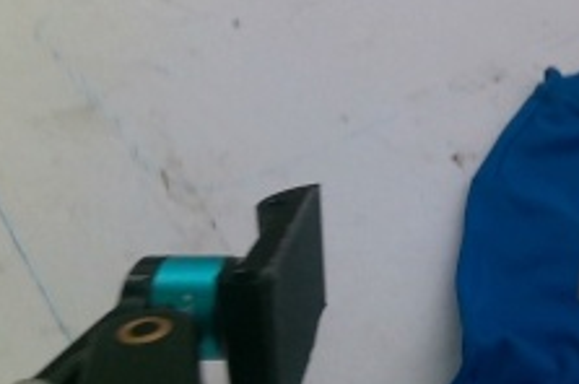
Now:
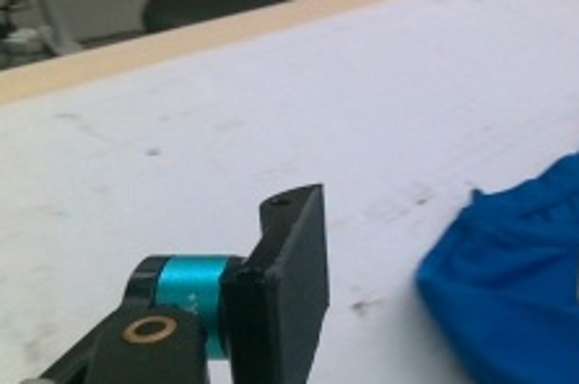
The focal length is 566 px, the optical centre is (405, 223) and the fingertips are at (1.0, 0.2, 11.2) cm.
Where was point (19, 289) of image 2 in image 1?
[138, 127]
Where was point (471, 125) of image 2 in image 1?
[532, 20]
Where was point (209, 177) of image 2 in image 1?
[294, 48]
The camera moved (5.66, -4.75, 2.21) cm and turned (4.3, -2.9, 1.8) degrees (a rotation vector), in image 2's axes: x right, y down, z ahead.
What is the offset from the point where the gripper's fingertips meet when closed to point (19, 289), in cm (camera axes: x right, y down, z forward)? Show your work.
Same point in image 1: (138, 127)
Lens distortion: small
With the camera's turn undone = (138, 127) rotated by (-4.3, 2.9, -1.8) degrees = (172, 180)
Shift in x = 172 - 19 = 153 px
Pixels from centre = 172 - 405 = -233 px
Depth = (focal length * move right - pixels from centre * move ahead) / shift = (566 * 5.66 - (-233) * 2.21) / 153 = (3203.56 - (-514.93)) / 153 = 3718.49 / 153 = 24.3 cm
Right of the camera: about -16.8 cm
Down from the camera: about 2.9 cm
Offset = (right, down, depth) - fingertips = (-16.8, 2.9, 24.3) - (1.0, 0.2, 11.2) = (-17.8, 2.7, 13.1) cm
If I closed now, would that point be between the fingertips? no
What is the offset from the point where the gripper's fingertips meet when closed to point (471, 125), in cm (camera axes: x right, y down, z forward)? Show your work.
Same point in image 1: (532, 20)
Lens distortion: small
With the camera's turn undone = (532, 20) rotated by (-4.3, 2.9, -1.8) degrees = (553, 60)
Shift in x = 553 - 471 = 82 px
Pixels from centre = 553 - 405 = 148 px
Depth = (focal length * move right - pixels from centre * move ahead) / shift = (566 * 5.66 - 148 * 2.21) / 82 = (3203.56 - 327.08) / 82 = 2876.48 / 82 = 35.1 cm
Right of the camera = (x - centre x) * depth / focal length = (471 - 405) * 35.1 / 566 = 4.1 cm
Down from the camera = (y - centre y) * depth / focal length = (125 - 223) * 35.1 / 566 = -6.1 cm
Offset = (right, down, depth) - fingertips = (4.1, -6.1, 35.1) - (1.0, 0.2, 11.2) = (3.1, -6.3, 23.9) cm
If I closed now, would that point be between the fingertips? no
